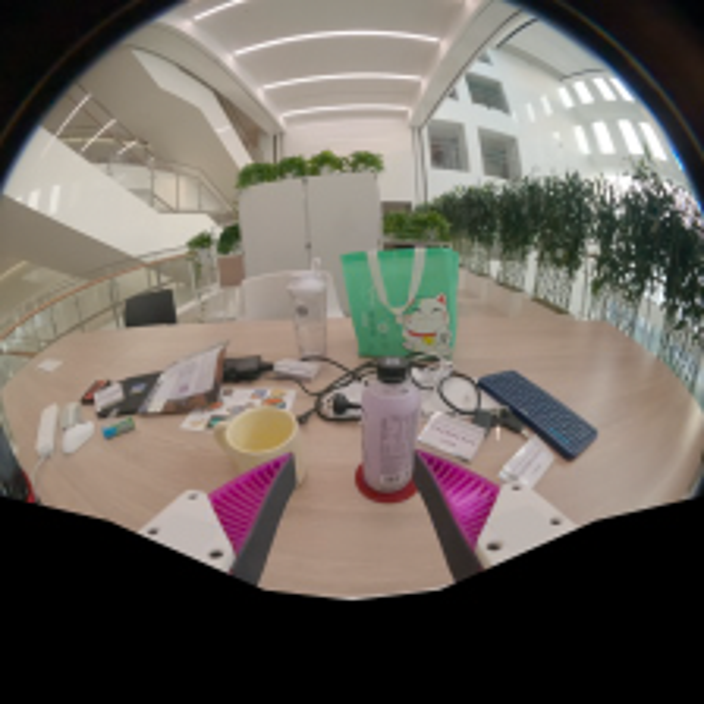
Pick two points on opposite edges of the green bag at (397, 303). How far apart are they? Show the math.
True size ~ 24.0 cm
Edge pixels: (350, 303), (454, 303)
Apparent size = 454 - 350 = 104 px
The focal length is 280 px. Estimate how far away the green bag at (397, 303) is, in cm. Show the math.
Distance from the camera = focal length * true size / apparent size = 280 * 24.0 / 104 = 64.6 cm
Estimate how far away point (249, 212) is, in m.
2.660
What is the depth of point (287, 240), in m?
2.798
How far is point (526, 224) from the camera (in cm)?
258.8
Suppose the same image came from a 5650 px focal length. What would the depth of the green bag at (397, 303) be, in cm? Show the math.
Distance from the camera = focal length * true size / apparent size = 5650 * 24.0 / 104 = 1303.8 cm
